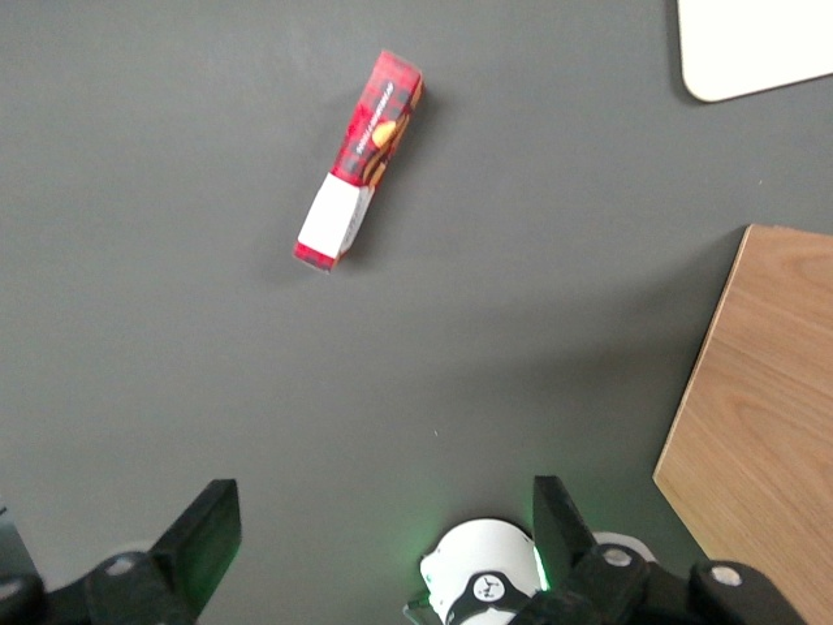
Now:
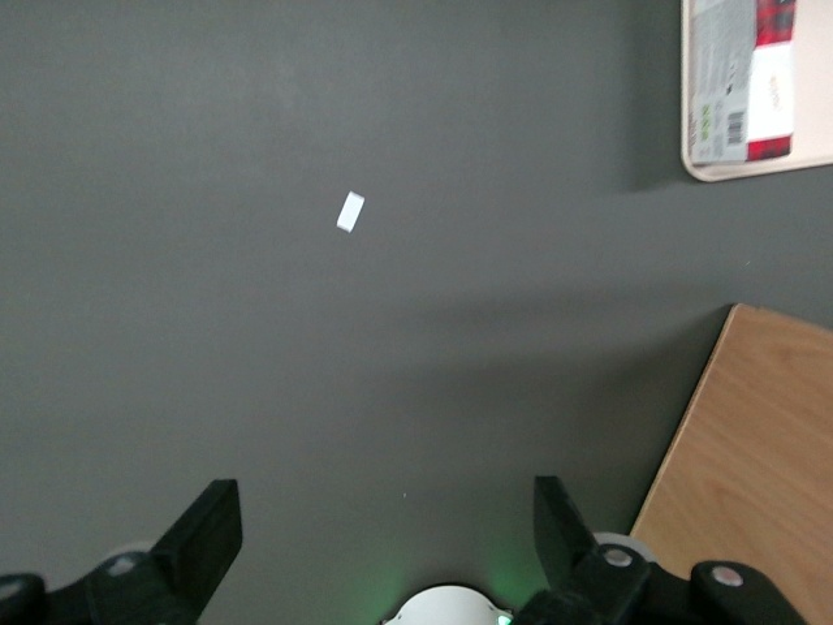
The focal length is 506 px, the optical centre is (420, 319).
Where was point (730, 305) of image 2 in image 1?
[744, 226]
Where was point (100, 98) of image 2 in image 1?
[133, 75]
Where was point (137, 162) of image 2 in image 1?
[169, 131]
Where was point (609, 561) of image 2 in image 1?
on the gripper
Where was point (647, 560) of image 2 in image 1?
on the gripper
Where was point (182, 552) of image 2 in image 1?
on the gripper
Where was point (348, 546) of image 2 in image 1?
[386, 484]
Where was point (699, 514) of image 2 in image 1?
[721, 430]
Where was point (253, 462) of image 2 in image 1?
[293, 408]
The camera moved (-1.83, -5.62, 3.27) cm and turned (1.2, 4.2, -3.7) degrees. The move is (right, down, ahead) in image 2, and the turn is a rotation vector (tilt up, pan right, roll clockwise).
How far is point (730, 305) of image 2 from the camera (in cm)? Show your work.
In image 1: (744, 226)
Lens distortion: small
With the camera's turn undone = (744, 226) rotated by (-1.2, -4.2, 3.7) degrees = (698, 260)
Parallax in y = 260 - 305 = -45 px
Pixels from centre = 260 - 319 = -59 px
Depth = (focal length * move down - pixels from centre * move ahead) / parallax = (506 * (-5.62) - (-59) * 3.27) / (-45) = (-2843.72 - (-192.93)) / (-45) = -2650.79 / (-45) = 58.9 cm
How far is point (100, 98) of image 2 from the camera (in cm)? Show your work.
In image 1: (133, 75)
Lens distortion: small
With the camera's turn undone = (133, 75) rotated by (-1.2, -4.2, 3.7) degrees = (102, 58)
Parallax in y = 58 - 98 = -40 px
Pixels from centre = 58 - 319 = -261 px
Depth = (focal length * move down - pixels from centre * move ahead) / parallax = (506 * (-5.62) - (-261) * 3.27) / (-40) = (-2843.72 - (-853.47)) / (-40) = -1990.25 / (-40) = 49.8 cm
